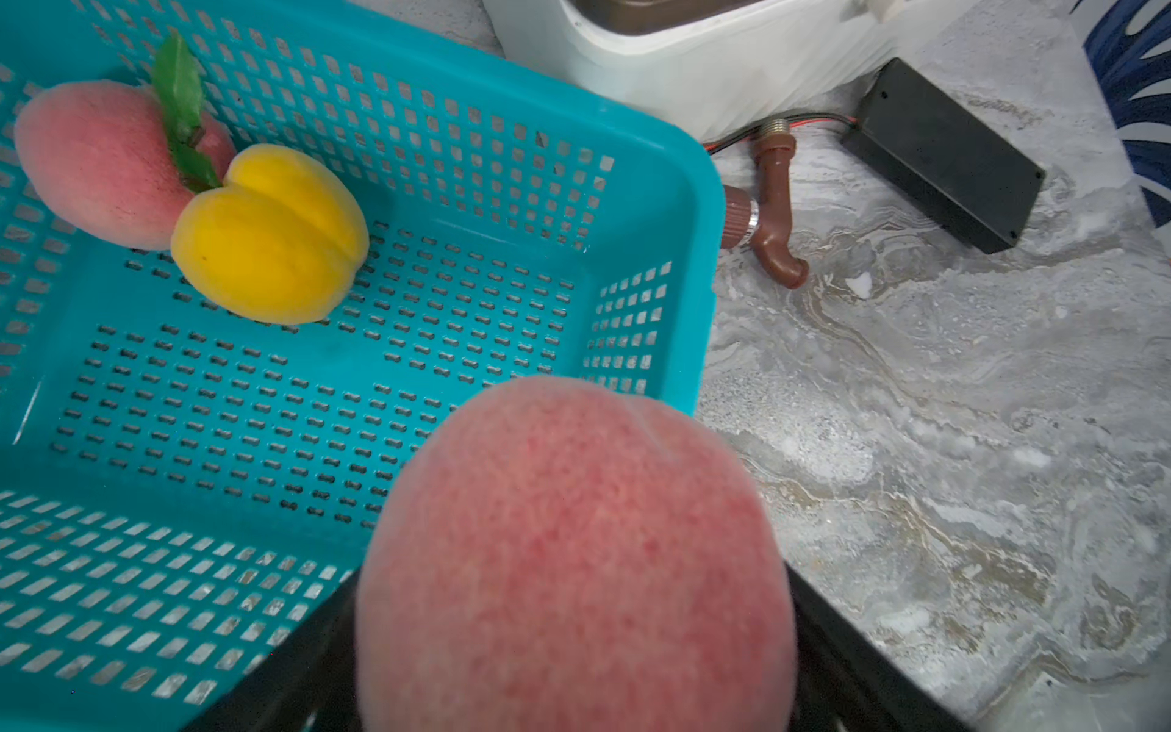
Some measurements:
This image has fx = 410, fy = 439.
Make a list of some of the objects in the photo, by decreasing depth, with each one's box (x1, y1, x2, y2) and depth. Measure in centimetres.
- black plastic box: [842, 59, 1045, 254]; 29.3 cm
- brown plastic faucet: [721, 118, 809, 289]; 27.0 cm
- teal plastic basket: [0, 0, 723, 730]; 22.5 cm
- white plastic container: [484, 0, 975, 141]; 19.1 cm
- yellow peach: [171, 144, 369, 325]; 18.2 cm

